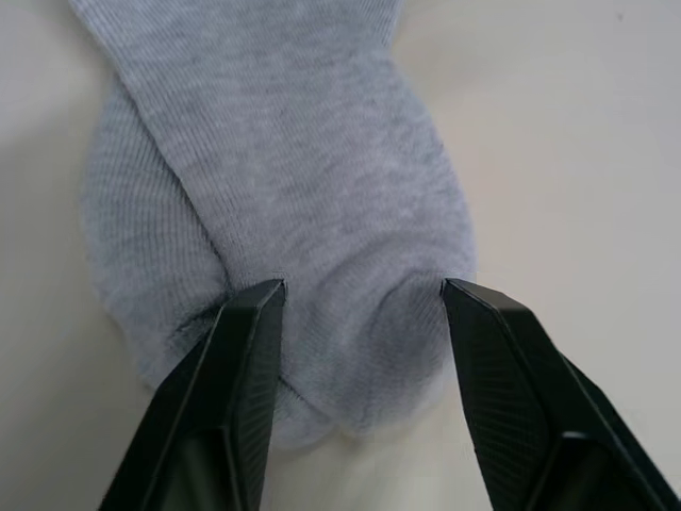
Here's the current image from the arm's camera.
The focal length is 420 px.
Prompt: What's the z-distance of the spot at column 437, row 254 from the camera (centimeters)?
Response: 10.6

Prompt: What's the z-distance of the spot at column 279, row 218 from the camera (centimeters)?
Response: 9.8

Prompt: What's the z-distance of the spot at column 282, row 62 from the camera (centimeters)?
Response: 11.4

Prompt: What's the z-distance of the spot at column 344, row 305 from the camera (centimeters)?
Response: 9.7

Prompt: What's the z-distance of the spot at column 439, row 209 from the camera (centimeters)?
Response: 11.0

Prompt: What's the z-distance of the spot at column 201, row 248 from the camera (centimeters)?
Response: 9.1

